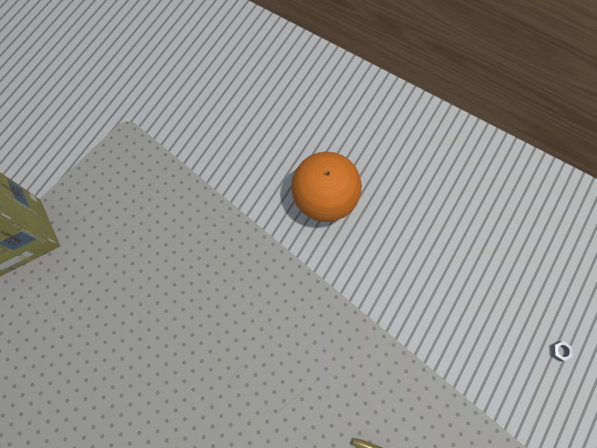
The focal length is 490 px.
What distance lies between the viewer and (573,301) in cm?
48.3

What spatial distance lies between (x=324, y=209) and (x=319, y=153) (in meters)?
0.056

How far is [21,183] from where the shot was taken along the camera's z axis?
0.519 meters

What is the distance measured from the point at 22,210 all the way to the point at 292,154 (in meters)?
0.264

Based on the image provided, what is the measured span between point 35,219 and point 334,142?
1.006ft

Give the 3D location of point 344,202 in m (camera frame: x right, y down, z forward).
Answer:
(0.043, -0.020, 0.458)

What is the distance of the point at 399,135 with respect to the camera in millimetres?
535

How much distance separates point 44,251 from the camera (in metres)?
0.489

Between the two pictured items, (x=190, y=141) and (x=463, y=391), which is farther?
(x=190, y=141)

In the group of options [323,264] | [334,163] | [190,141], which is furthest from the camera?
[190,141]

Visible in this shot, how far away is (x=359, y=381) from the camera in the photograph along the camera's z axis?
1.510 feet

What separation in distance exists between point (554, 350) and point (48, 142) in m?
0.554

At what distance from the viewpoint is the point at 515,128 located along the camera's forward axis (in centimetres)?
58.8

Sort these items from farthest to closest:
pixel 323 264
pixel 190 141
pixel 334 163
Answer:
pixel 190 141 → pixel 323 264 → pixel 334 163

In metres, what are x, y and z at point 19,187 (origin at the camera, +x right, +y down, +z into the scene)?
(-0.265, -0.034, 0.468)

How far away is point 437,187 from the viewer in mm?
518

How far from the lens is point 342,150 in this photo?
53.0 cm

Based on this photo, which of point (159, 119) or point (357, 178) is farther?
point (159, 119)

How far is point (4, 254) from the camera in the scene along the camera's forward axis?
454 millimetres

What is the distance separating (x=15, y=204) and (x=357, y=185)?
0.308 m

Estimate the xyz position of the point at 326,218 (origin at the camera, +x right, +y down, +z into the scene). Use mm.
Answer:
(27, -5, 469)

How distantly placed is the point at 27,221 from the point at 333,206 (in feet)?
0.908

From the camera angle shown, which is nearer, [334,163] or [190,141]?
[334,163]
